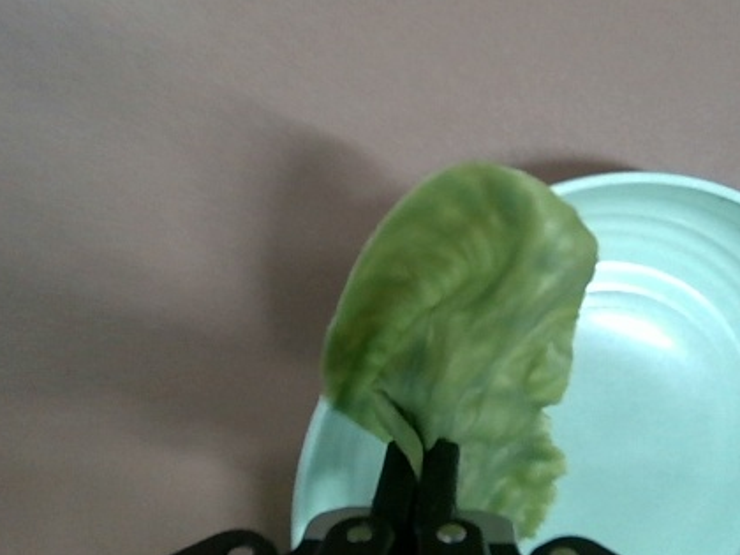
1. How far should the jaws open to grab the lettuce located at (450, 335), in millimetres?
56 mm
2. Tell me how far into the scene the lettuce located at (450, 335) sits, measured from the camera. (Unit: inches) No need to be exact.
6 in
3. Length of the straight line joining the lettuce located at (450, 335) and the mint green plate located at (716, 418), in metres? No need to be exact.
0.12 m
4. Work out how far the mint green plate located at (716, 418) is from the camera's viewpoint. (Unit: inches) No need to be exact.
9 in
